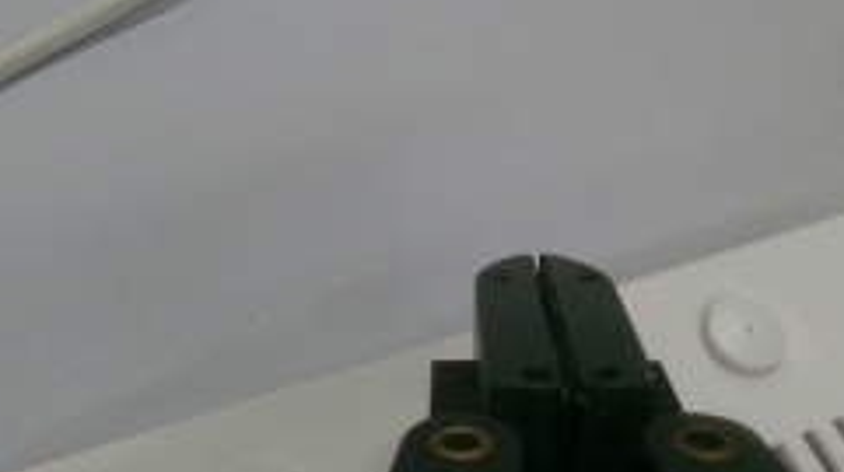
If only the right half of the picture were blacked out, would the white power strip be mostly blacked out too?
yes
Should someone behind the camera, looking the same way, grab the white power strip with their left or right hand if they want to reach across their body?
left
